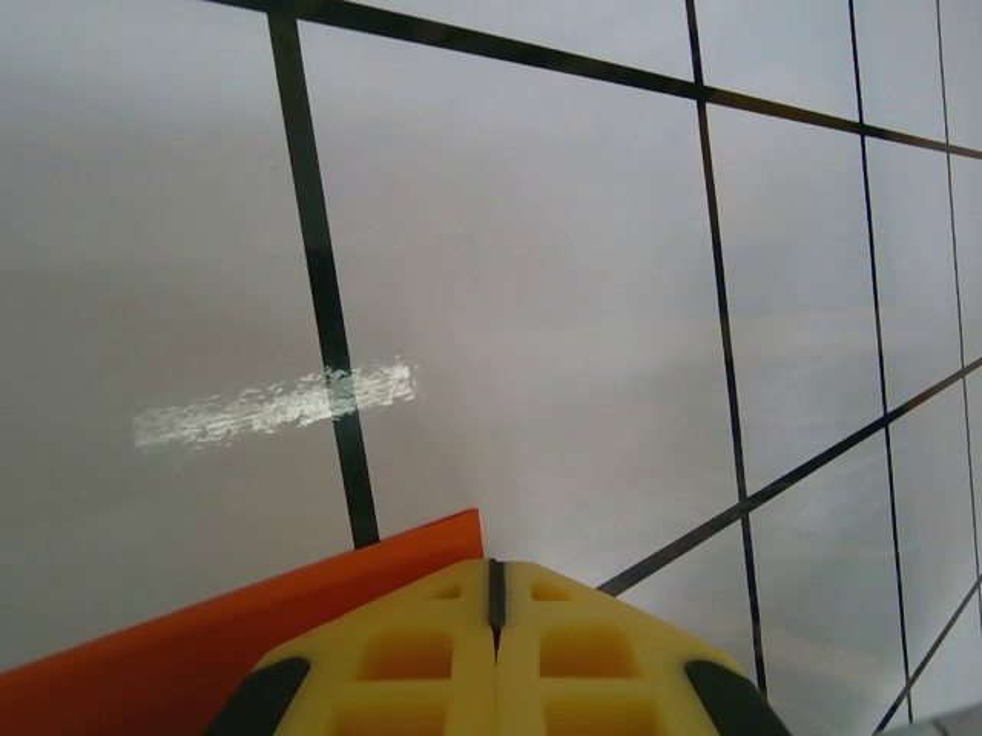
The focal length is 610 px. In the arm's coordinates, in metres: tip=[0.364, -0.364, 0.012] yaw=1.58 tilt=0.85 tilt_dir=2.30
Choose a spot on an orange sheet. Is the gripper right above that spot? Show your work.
Orange sheet: pixel (161, 675)
Spot straight below the gripper: (478, 585)
Gap right in the picture ≈ -0.046 m
Gap up in the picture ≈ -0.002 m
Picture right, in the arm's axes = (cos(yaw), sin(yaw)) = (cos(1.58), sin(1.58)) = (-0.009, 1.000)
Picture up, in the arm's axes = (-sin(yaw), cos(yaw)) = (-1.000, -0.009)
Move = gap right × picture right + gap up × picture up = -0.046 × (-0.009, 1.000) + (-0.002) × (-1.000, -0.009) = (0.002, -0.046) m
Goal = tip + move = (0.364, -0.364) + (0.002, -0.046) = (0.366, -0.410) m
Distance to move = √(0.002² + (-0.046)²) = 0.046 m
Lined up (within 0.02 m)? 0.046 ≥ 0.02, so no
